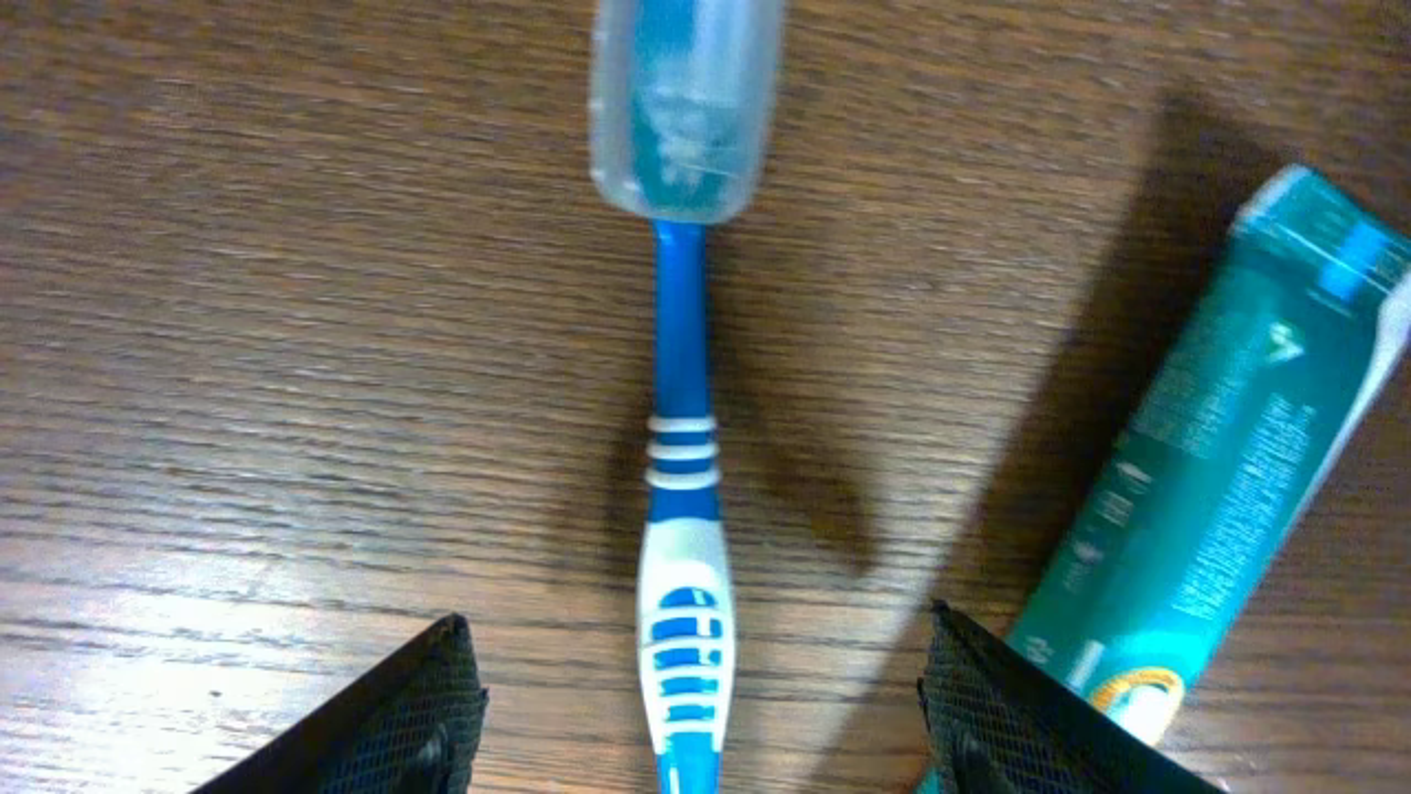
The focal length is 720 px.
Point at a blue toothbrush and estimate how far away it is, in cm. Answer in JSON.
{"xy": [684, 129], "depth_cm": 7.6}
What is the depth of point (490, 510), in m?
0.106
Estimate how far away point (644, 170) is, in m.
0.079
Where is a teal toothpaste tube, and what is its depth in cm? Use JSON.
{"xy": [1286, 353], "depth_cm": 8.7}
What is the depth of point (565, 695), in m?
0.114
